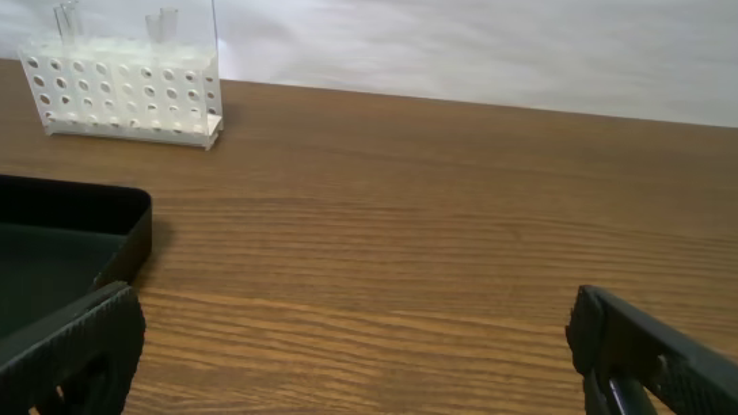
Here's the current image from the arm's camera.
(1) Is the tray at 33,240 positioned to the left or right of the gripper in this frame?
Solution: Left, that's it.
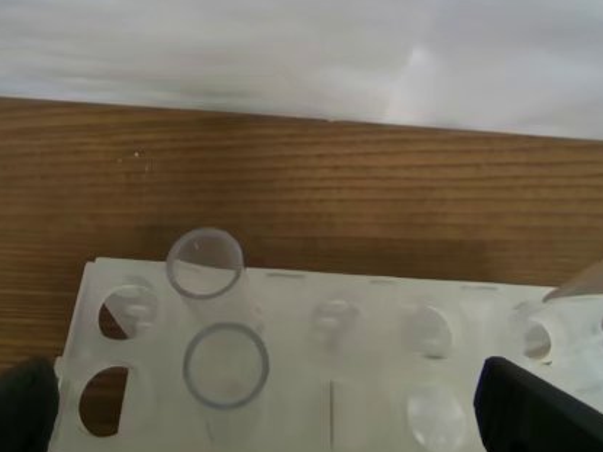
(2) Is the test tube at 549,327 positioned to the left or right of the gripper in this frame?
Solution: Right, that's it.
